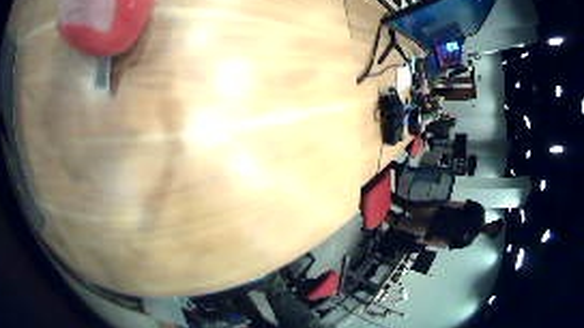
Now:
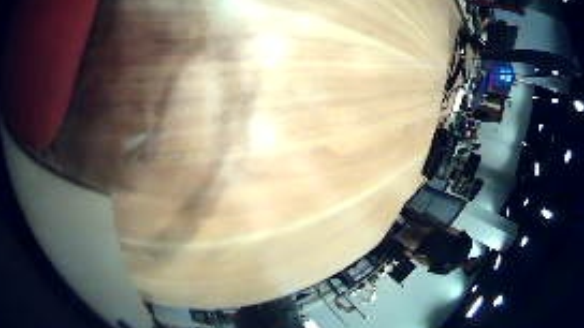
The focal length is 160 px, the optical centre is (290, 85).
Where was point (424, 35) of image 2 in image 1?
[306, 15]
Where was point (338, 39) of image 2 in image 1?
[235, 19]
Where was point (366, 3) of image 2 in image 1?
[250, 3]
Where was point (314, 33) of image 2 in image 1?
[223, 17]
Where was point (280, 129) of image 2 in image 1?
[212, 54]
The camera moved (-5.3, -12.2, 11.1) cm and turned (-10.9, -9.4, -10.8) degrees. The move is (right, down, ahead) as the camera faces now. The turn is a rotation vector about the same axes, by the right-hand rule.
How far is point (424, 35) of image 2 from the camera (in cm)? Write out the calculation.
Same point in image 1: (306, 15)
Lens distortion: too large to triangulate
Estimated depth ~ 15.6 cm
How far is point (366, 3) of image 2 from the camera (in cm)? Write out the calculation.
Same point in image 1: (250, 3)
Lens distortion: too large to triangulate
Estimated depth ~ 10.5 cm
